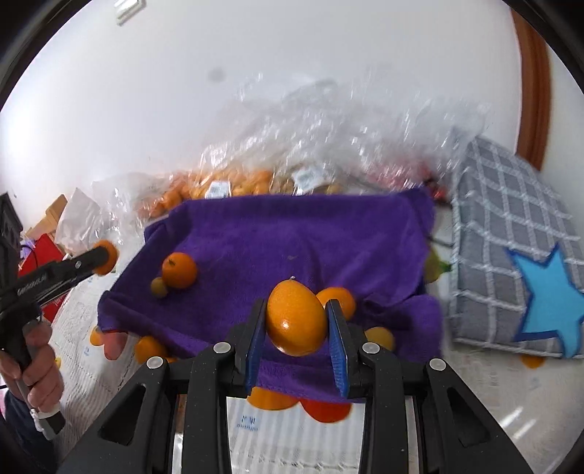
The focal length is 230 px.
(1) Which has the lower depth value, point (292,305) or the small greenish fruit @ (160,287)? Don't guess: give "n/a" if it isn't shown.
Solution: point (292,305)
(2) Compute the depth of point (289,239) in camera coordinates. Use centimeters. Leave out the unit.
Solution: 26.3
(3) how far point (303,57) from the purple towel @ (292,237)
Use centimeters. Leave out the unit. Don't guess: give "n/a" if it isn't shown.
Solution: 31.0
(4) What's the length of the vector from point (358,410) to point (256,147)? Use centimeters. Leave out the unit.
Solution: 38.9
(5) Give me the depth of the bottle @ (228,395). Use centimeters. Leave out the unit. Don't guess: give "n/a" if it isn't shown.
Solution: n/a
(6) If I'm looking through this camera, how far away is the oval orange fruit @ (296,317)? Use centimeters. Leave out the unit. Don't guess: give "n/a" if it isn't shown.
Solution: 9.6
